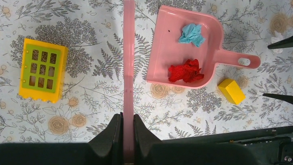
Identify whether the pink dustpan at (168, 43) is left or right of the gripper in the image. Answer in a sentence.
In this image, the pink dustpan at (168, 43) sits on the gripper's right.

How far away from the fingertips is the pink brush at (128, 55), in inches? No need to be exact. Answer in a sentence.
From the end effector fingertips to the pink brush at (128, 55) it is 2 in.

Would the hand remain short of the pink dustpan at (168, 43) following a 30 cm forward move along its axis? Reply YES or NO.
NO

